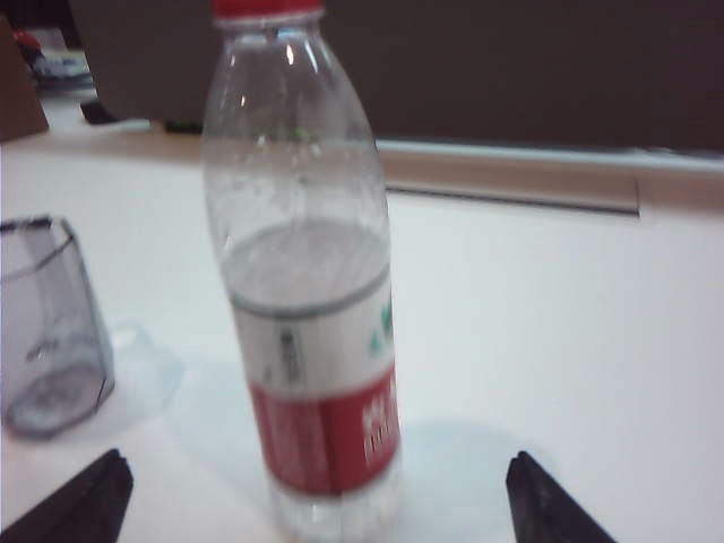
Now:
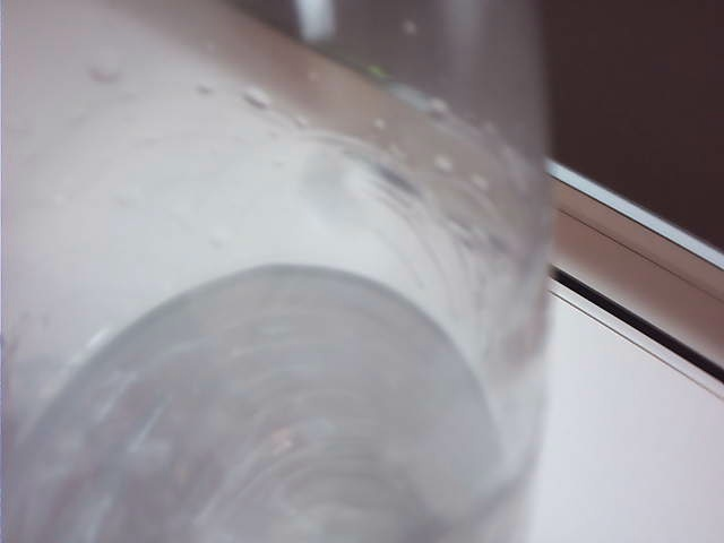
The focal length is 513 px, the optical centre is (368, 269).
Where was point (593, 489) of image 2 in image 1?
[516, 288]
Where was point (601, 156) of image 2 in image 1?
[472, 122]
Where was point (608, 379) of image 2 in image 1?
[516, 237]
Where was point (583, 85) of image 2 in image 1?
[434, 78]
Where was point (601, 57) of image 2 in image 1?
[435, 54]
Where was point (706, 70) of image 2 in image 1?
[502, 30]
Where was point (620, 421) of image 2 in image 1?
[530, 253]
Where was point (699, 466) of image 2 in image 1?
[598, 260]
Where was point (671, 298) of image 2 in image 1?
[557, 187]
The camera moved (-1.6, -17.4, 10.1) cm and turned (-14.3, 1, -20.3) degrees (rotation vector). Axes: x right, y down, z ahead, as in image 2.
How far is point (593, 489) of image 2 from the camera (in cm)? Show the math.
In image 1: (516, 288)
Lens distortion: small
With the camera's turn undone = (516, 288) rotated by (14.3, -1, 20.3) degrees = (515, 211)
Parallax in y = 211 - 489 = -278 px
Pixels from centre = 211 - 269 = -58 px
Depth = (focal length * move down - pixels from centre * move ahead) / parallax = (513 * (-17.4) - (-58) * 10.1) / (-278) = (-8926.2 - (-585.8)) / (-278) = -8340.4 / (-278) = 30.0 cm
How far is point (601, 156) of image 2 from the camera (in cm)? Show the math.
In image 1: (472, 122)
Lens distortion: small
With the camera's turn undone = (472, 122) rotated by (14.3, -1, 20.3) degrees = (545, 24)
Parallax in y = 24 - 156 = -132 px
Pixels from centre = 24 - 269 = -245 px
Depth = (focal length * move down - pixels from centre * move ahead) / parallax = (513 * (-17.4) - (-245) * 10.1) / (-132) = (-8926.2 - (-2474.5)) / (-132) = -6451.7 / (-132) = 48.9 cm
